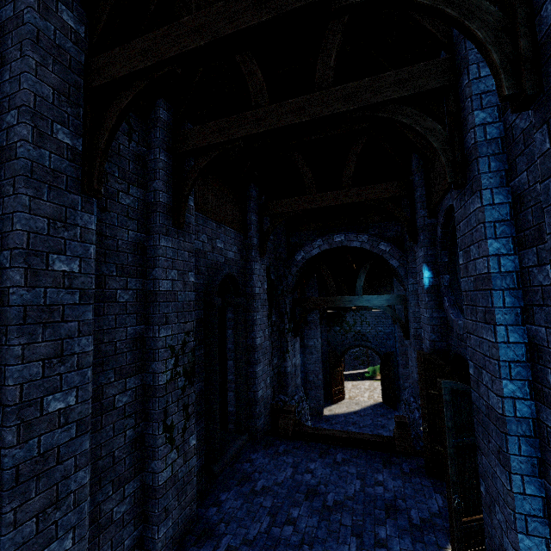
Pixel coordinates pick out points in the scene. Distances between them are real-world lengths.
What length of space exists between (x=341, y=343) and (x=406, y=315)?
951cm

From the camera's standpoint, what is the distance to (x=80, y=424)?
3.15 metres

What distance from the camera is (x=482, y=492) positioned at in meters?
3.57

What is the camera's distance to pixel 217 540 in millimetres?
4566

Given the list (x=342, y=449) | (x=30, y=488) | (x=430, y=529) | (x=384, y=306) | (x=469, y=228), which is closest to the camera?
(x=30, y=488)

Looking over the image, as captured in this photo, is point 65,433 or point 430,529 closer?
point 65,433

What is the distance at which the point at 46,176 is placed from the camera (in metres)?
2.98

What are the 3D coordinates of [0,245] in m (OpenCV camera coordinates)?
(-2.78, -0.30, 2.79)

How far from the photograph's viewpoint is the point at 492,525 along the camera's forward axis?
329 centimetres

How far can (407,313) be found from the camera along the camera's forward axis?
10.3 meters

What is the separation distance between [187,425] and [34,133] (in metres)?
4.71

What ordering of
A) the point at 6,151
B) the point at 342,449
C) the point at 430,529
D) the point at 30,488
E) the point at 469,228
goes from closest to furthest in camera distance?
the point at 30,488 → the point at 6,151 → the point at 469,228 → the point at 430,529 → the point at 342,449

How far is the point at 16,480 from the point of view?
2.57 meters

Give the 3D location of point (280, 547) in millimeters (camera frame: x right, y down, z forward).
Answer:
(76, 4337, 4398)

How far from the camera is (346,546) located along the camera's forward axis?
4375mm

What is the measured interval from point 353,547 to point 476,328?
3.96m

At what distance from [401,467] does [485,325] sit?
5037mm

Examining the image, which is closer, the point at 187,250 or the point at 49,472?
the point at 49,472

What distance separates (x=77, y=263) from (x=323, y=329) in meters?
17.4

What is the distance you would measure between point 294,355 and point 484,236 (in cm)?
949

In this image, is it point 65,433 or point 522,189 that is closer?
point 522,189

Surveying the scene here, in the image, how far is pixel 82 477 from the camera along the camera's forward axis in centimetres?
313

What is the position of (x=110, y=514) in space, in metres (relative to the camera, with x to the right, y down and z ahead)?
(-2.24, 3.24, 3.74)
